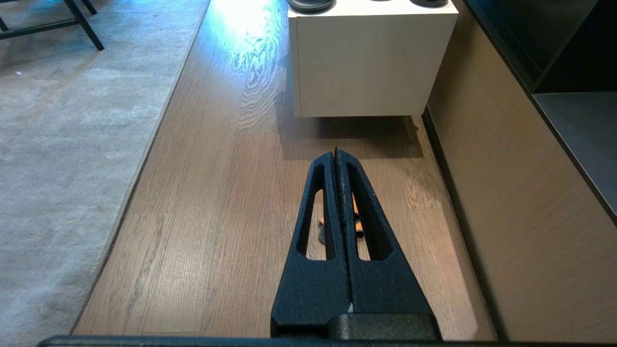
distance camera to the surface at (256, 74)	124.0 cm
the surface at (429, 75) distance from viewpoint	81.6 cm
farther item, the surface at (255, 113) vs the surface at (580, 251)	The surface at (255, 113)
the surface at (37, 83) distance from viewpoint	121.2 cm
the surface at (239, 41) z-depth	139.6 cm
